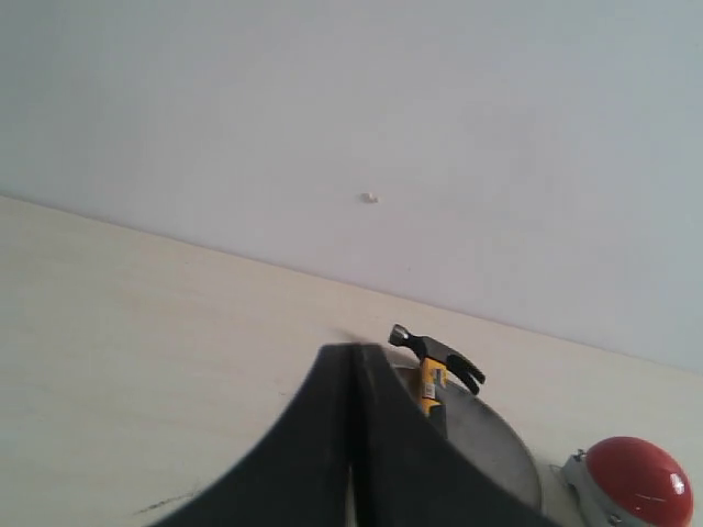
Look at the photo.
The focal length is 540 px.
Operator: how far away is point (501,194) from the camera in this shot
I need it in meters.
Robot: Around 0.682m
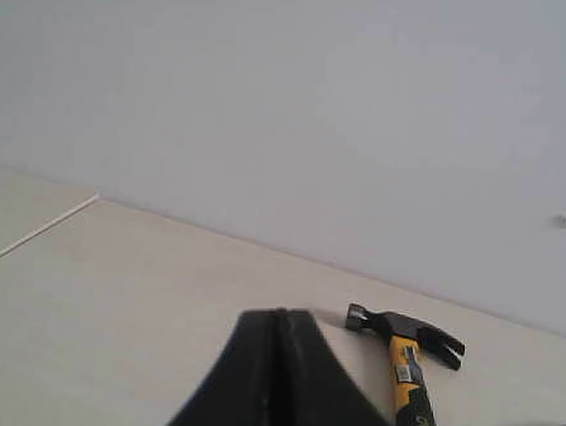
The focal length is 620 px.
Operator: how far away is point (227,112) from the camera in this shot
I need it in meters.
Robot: Around 0.688m
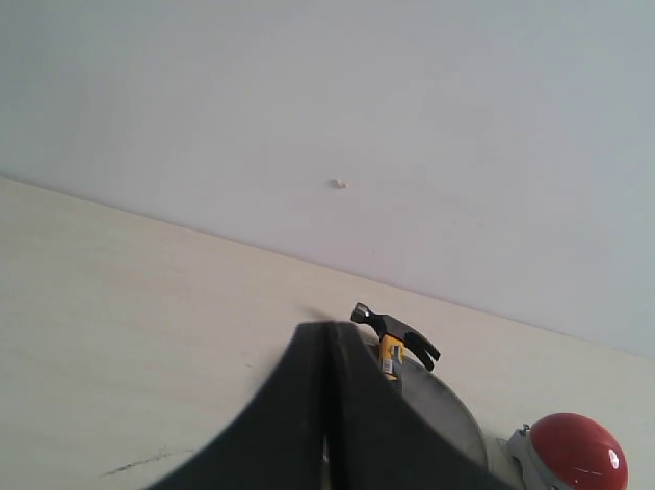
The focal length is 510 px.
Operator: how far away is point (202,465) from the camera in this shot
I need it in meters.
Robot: Around 0.065m
